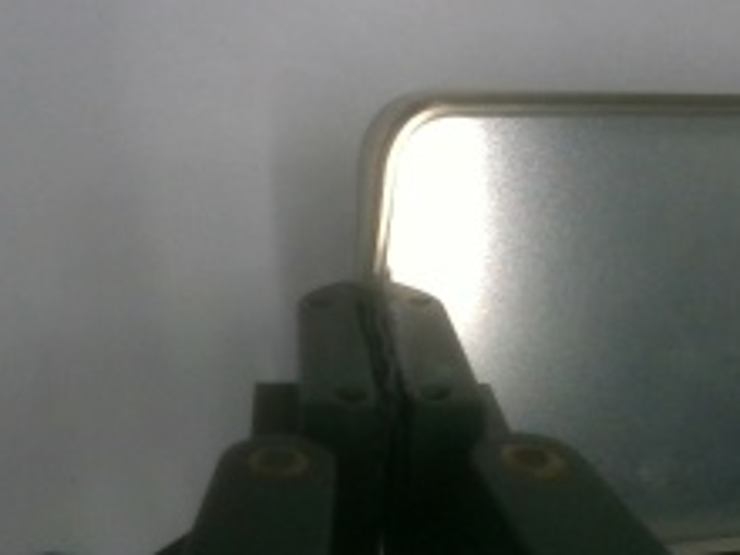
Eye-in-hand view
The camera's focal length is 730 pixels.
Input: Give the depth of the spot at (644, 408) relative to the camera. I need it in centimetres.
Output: about 12.0 cm
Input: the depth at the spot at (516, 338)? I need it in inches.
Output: about 4.4 in
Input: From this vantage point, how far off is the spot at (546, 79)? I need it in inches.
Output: about 5.0 in
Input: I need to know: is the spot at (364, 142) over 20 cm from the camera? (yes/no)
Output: no
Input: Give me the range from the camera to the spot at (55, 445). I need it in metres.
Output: about 0.123 m
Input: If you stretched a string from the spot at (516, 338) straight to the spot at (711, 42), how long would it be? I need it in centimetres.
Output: about 6.8 cm
